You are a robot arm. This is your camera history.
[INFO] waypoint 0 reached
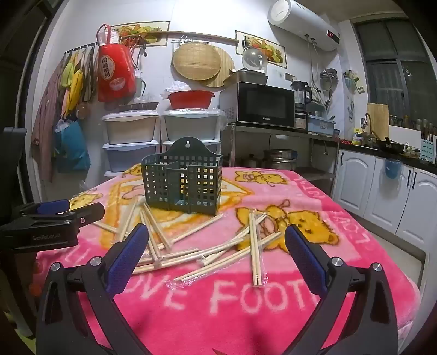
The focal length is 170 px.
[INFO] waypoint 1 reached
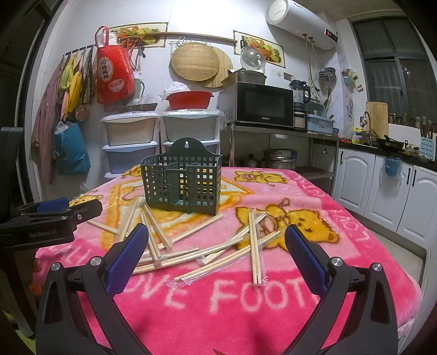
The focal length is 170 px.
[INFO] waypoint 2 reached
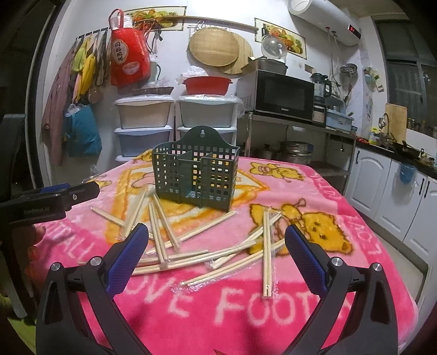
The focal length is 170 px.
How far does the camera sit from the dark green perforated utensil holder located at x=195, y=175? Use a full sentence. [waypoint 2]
The z-distance from the camera to the dark green perforated utensil holder located at x=195, y=175 is 34 cm.

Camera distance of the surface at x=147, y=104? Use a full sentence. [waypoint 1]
The depth of the surface at x=147, y=104 is 86 cm.

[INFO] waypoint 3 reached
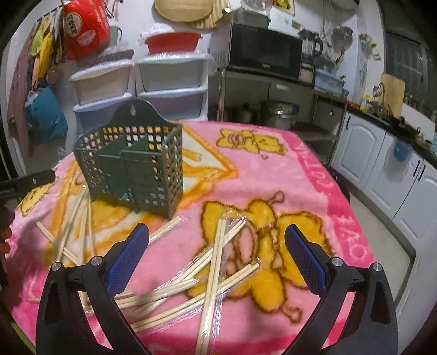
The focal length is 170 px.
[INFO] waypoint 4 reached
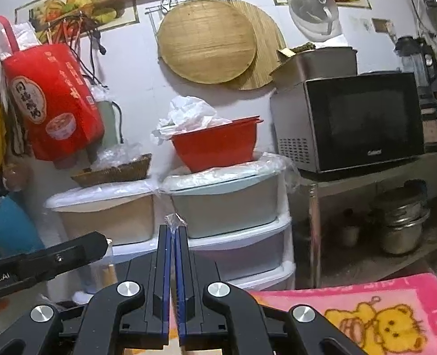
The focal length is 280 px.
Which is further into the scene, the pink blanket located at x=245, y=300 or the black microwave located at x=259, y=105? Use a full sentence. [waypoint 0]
As for the pink blanket located at x=245, y=300 and the black microwave located at x=259, y=105, the farther away is the black microwave.

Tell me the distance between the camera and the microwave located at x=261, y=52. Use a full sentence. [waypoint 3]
The distance from the camera to the microwave located at x=261, y=52 is 64 cm.

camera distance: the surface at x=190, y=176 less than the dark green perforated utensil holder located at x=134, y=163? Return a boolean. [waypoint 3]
False

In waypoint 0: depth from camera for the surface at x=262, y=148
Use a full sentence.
The distance between the lens and the surface at x=262, y=148 is 148 cm.

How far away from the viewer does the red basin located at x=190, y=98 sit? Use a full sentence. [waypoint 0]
In camera coordinates, the red basin located at x=190, y=98 has a depth of 88 cm.

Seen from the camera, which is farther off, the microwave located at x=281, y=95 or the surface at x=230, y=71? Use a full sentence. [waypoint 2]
Of the microwave located at x=281, y=95 and the surface at x=230, y=71, the camera is farther from the surface at x=230, y=71.

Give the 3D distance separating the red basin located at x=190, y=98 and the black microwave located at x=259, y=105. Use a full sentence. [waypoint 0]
The actual distance between the red basin located at x=190, y=98 and the black microwave located at x=259, y=105 is close to 43 cm.

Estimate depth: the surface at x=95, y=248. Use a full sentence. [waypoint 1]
The distance from the camera to the surface at x=95, y=248 is 22 cm.

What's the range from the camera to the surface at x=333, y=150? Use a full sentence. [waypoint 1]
The surface at x=333, y=150 has a depth from the camera of 140 cm.

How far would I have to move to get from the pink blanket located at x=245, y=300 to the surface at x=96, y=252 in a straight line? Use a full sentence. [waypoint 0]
A straight line from the pink blanket located at x=245, y=300 to the surface at x=96, y=252 would be 24 cm long.

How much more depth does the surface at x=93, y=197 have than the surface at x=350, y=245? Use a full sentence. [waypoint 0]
The range offset of the surface at x=93, y=197 beyond the surface at x=350, y=245 is 20 cm.

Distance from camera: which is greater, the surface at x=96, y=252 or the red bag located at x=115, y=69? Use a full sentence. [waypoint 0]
When the surface at x=96, y=252 and the red bag located at x=115, y=69 are compared by camera distance, the farther is the red bag located at x=115, y=69.

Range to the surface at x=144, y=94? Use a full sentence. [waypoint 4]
The surface at x=144, y=94 lies at roughly 101 cm from the camera.

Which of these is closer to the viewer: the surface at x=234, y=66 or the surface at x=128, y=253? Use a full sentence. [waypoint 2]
Between the surface at x=128, y=253 and the surface at x=234, y=66, the nearer to the camera turns out to be the surface at x=128, y=253.

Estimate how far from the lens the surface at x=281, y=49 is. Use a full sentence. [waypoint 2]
The distance between the camera and the surface at x=281, y=49 comes out to 101 cm.

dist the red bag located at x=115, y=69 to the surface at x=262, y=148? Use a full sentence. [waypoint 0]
In the real scene, the red bag located at x=115, y=69 and the surface at x=262, y=148 are separated by 135 cm, point to point.

